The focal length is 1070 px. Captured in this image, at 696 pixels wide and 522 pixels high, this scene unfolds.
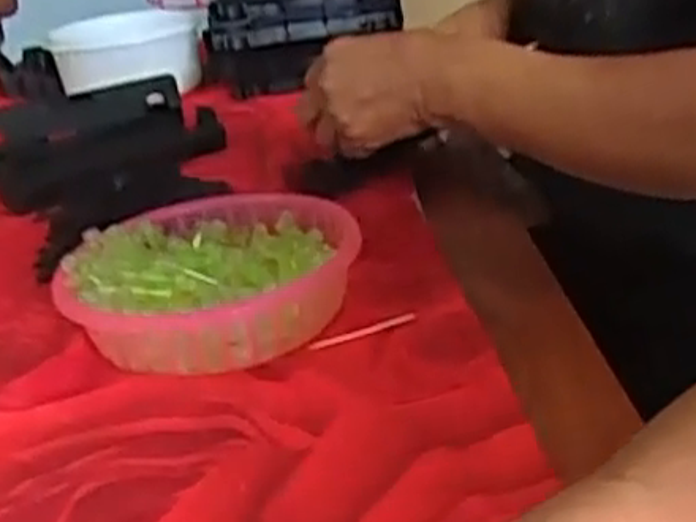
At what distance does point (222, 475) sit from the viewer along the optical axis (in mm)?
485

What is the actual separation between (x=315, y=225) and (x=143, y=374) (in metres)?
0.145

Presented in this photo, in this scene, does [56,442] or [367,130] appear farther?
[367,130]

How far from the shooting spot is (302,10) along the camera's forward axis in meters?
1.094

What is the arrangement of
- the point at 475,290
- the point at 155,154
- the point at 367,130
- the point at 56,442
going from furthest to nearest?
the point at 155,154 → the point at 367,130 → the point at 475,290 → the point at 56,442

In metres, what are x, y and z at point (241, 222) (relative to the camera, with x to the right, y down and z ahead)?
(-0.067, -0.025, 0.689)

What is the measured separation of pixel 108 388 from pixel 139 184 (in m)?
0.302

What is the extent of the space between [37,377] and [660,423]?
0.372 m

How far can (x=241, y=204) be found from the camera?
687 mm

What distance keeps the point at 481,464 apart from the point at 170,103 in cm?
61.7

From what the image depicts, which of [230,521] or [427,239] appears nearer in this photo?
[230,521]

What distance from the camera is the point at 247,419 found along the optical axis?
0.523m

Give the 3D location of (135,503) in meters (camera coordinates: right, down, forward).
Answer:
(-0.095, 0.109, 0.492)

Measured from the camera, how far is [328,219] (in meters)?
0.659

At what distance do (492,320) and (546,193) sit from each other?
0.636 feet

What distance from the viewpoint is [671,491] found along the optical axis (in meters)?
0.287

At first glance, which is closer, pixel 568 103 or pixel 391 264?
pixel 568 103

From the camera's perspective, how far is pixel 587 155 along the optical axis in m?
0.622

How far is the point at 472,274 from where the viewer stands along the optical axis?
0.659m

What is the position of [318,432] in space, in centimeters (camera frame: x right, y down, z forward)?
(-1.4, 8.1, 51.2)

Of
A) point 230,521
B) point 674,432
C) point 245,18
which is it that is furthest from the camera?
point 245,18

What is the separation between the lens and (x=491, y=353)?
1.837ft

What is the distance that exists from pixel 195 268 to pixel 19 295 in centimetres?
16.8
